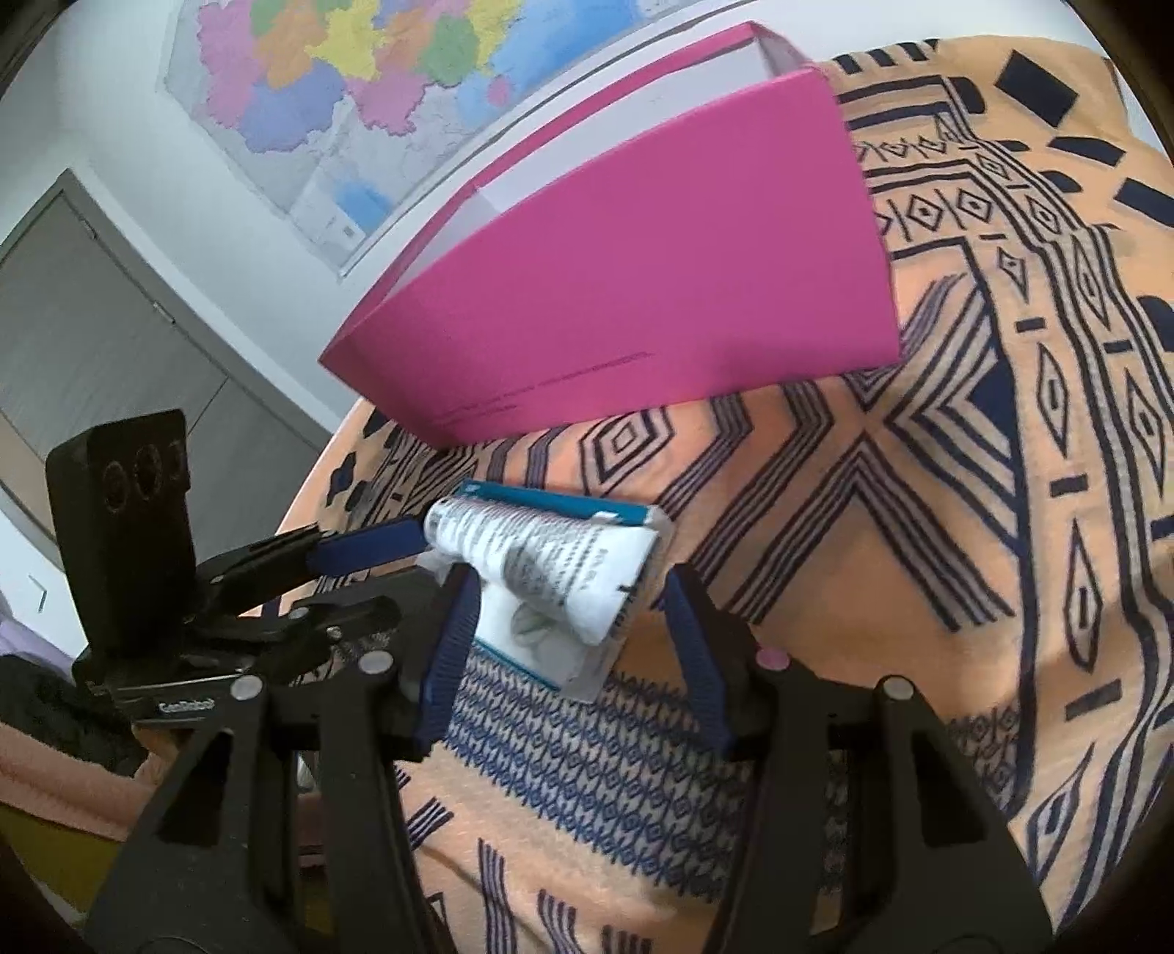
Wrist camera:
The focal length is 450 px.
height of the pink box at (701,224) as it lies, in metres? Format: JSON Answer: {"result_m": 0.104}
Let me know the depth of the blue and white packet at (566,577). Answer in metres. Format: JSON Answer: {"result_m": 0.128}
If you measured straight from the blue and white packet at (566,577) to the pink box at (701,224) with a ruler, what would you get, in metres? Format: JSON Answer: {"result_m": 0.110}
